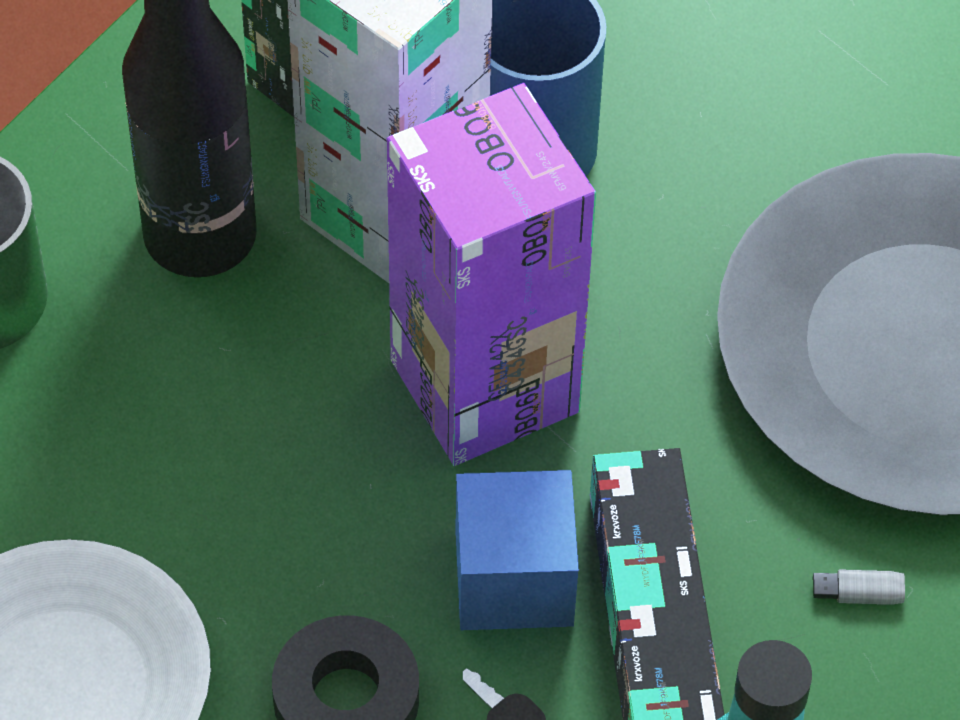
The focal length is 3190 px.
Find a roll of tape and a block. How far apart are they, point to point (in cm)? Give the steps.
Roll of tape: pixel (340, 652), depth ~ 152.7 cm
Block: pixel (516, 550), depth ~ 151.6 cm
Offset in the image plane ~ 9.8 cm
Depth offset = 152.7 - 151.6 = 1.1 cm
Straight-line distance = sqrt(offset in the image plane**2 + depth offset**2) = sqrt(9.8**2 + 1.1**2) = 9.9 cm
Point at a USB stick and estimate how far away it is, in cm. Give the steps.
Pixel: (860, 586)
Edges: (813, 585), (904, 588)
Span in pixels = sqrt((904 - 813)**2 + (588 - 585)**2) = 91 px
Real span ~ 4.4 cm
Depth = focal length * real span / span in pixels = 3190 * 4.4 / 91 = 154.2 cm
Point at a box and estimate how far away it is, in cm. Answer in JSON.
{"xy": [488, 271], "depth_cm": 147.5}
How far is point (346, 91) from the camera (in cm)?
155.8
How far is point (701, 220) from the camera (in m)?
1.692
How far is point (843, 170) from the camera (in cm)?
168.5
